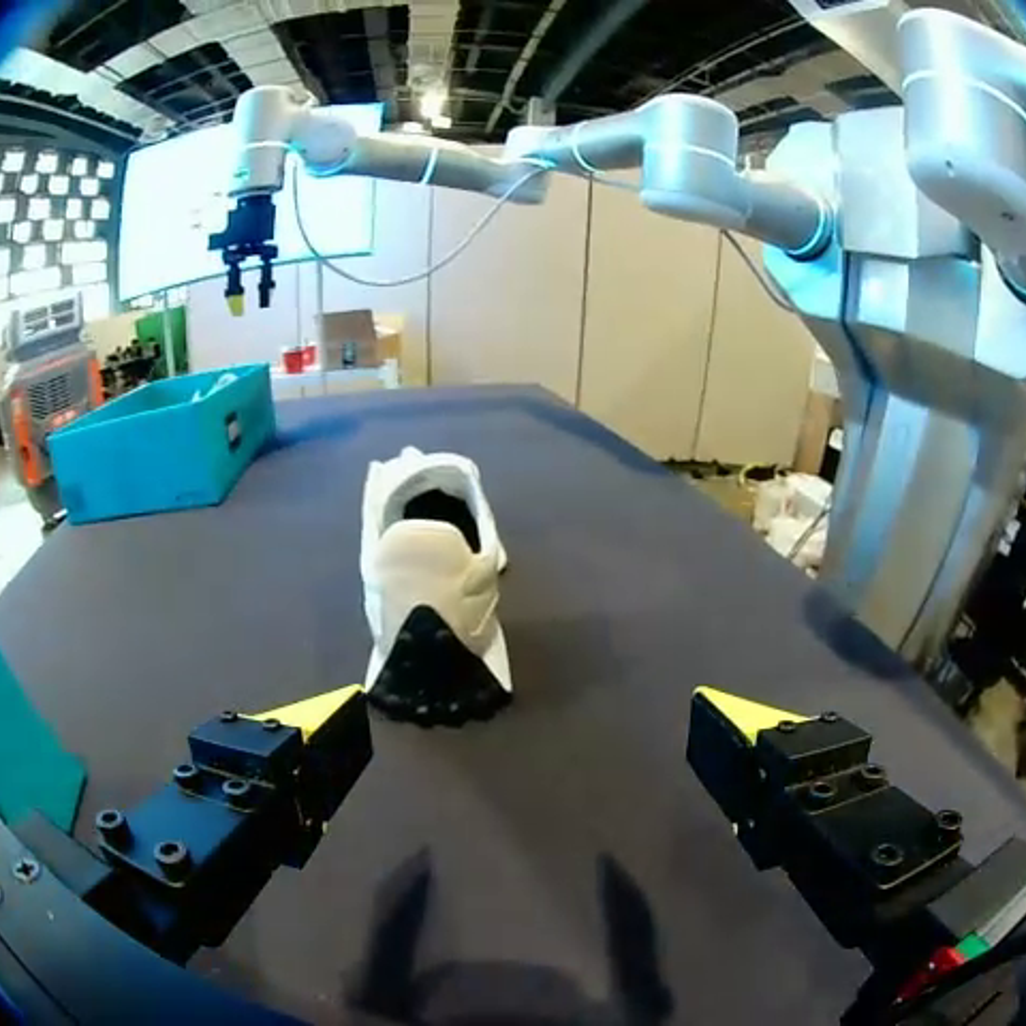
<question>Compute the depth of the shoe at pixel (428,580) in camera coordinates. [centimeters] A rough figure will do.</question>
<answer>Roughly 22 cm.</answer>
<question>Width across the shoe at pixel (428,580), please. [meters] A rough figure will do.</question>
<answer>Roughly 0.08 m.</answer>
